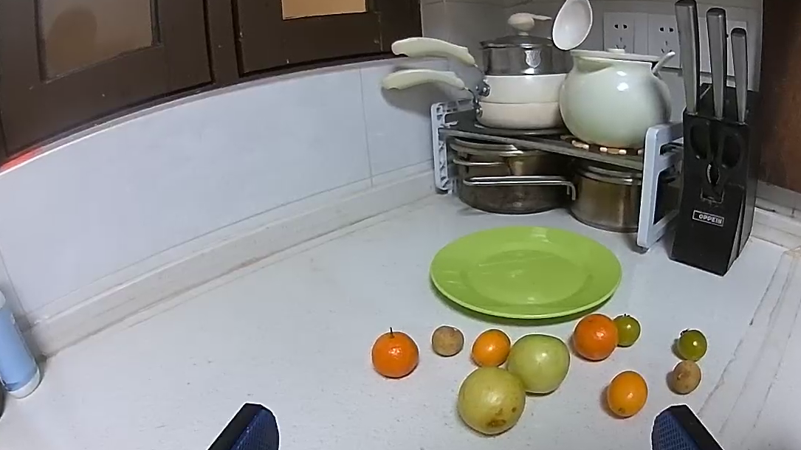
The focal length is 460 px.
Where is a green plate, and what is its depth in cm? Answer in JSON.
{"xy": [500, 272], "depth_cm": 54.0}
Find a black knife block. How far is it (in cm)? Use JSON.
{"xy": [722, 149], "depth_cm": 43.7}
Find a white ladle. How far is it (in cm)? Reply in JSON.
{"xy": [574, 19], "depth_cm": 59.8}
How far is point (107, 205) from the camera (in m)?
0.442
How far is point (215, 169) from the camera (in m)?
0.541
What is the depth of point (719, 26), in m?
0.358
